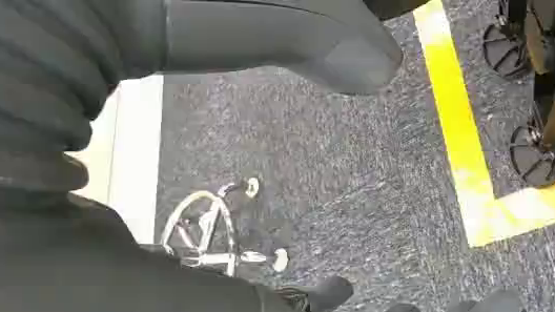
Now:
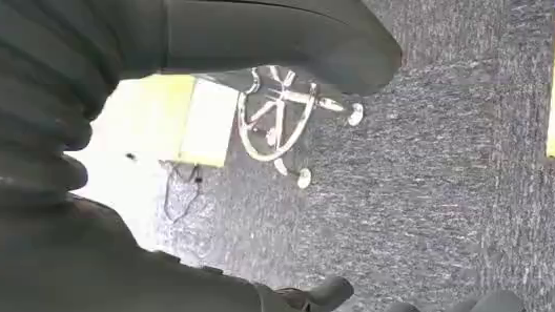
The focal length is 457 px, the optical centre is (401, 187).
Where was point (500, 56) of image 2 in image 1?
[402, 171]
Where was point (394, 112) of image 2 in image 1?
[318, 248]
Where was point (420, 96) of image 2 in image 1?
[339, 225]
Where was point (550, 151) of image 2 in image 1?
[472, 243]
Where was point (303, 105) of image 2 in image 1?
[225, 264]
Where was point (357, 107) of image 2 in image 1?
[280, 252]
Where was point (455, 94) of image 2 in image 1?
[371, 215]
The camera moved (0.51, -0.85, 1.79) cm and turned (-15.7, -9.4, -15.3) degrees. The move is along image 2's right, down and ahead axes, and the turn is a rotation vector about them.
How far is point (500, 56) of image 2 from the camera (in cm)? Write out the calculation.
In image 1: (402, 171)
Lens distortion: small
Without the rotation = (402, 171) rotated by (15.7, 9.4, 15.3) degrees = (501, 53)
Shift in y = 53 - 56 = -3 px, too small to triangulate
Depth ~ 71.7 cm
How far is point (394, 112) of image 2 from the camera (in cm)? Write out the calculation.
In image 1: (318, 248)
Lens distortion: small
Without the rotation = (318, 248) rotated by (15.7, 9.4, 15.3) degrees = (397, 109)
Shift in x = 397 - 394 = 3 px, too small to triangulate
Depth ~ 85.8 cm
